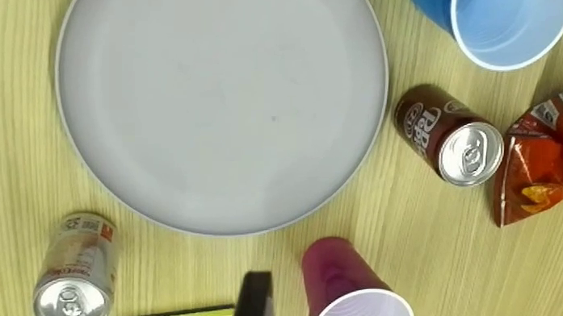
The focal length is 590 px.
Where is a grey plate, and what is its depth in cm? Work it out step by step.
Pixel: (220, 68)
Edge pixels: (56, 88), (387, 88)
Span in pixels = 387 - 56 = 331 px
Actual span ≈ 26.8 cm
Depth = focal length * actual span / span in pixels = 590 * 26.8 / 331 = 47.8 cm
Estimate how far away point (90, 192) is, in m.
0.511
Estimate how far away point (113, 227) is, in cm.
52.4
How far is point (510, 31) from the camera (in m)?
0.453
